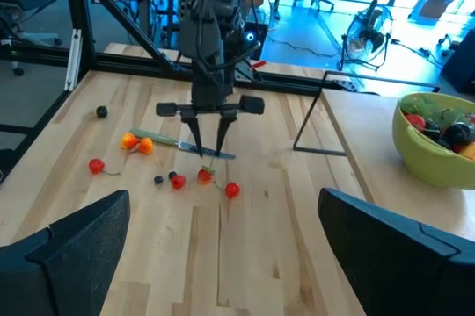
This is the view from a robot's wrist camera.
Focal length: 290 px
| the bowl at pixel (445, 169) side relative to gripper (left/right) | Right. |
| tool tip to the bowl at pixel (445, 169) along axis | 0.181 metres. |
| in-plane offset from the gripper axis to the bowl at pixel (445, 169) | Right: 0.245 metres; down: 0.062 metres. |
